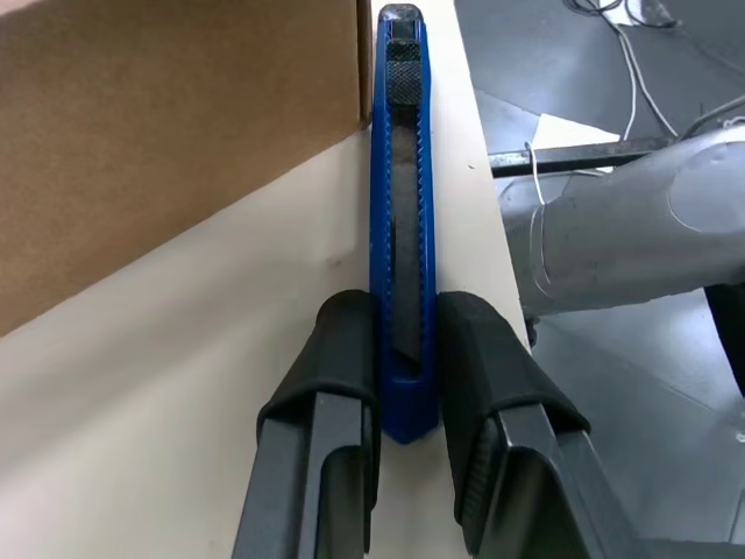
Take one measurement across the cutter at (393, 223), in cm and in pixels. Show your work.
True size: about 1.5 cm
Endpoints: (370, 224), (433, 222)
Size in pixels = sqrt((433 - 370)^2 + (224 - 222)^2) = 63 px
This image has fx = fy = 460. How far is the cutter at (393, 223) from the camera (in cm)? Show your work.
Distance = focal length * true size / size in pixels = 460 * 1.5 / 63 = 11.0 cm
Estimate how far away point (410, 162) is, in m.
0.114
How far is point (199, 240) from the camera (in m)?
0.115
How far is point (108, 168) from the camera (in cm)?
8.6
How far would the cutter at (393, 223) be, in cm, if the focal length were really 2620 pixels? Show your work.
Distance = focal length * true size / size in pixels = 2620 * 1.5 / 63 = 62.4 cm
